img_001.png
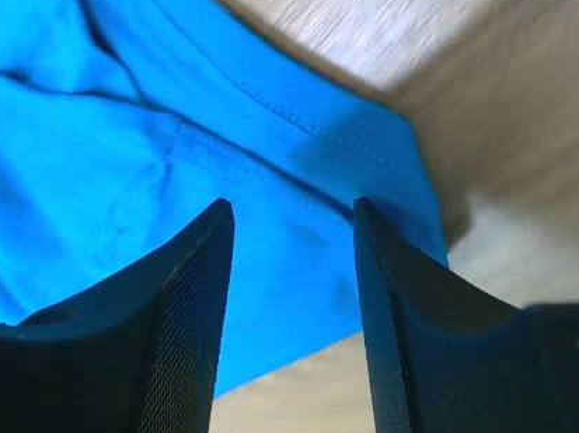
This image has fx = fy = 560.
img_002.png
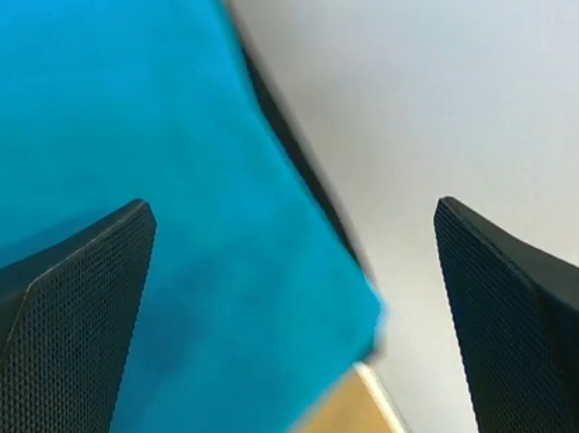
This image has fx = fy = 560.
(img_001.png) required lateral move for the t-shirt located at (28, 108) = left
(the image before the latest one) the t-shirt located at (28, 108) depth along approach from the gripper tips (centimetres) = 6.8
